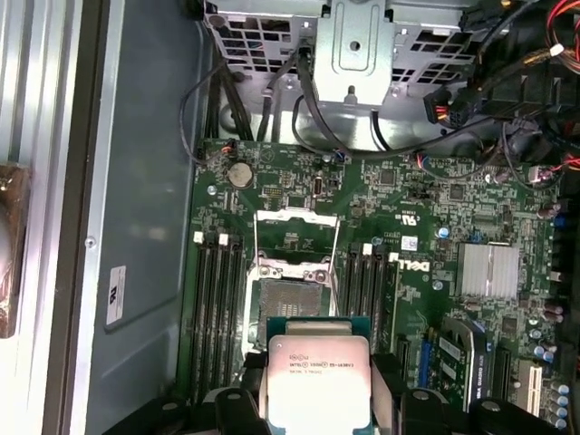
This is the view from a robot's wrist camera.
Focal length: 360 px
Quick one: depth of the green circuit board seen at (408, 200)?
29.9 centimetres
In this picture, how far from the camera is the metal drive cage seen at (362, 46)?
22.0 centimetres
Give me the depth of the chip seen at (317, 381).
14.4 centimetres
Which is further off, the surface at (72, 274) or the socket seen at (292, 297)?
The socket seen at (292, 297)
